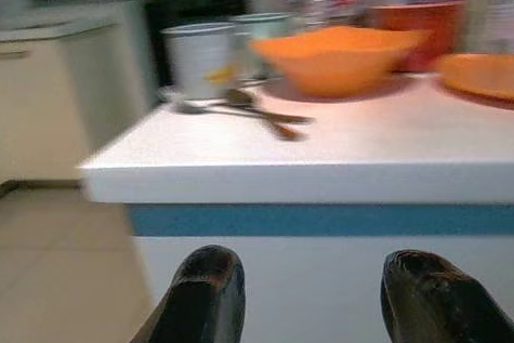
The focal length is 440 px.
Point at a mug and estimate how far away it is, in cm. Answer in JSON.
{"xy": [200, 47], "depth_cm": 49.2}
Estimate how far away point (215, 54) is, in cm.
50.1
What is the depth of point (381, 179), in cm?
32.5
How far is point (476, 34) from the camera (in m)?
0.557
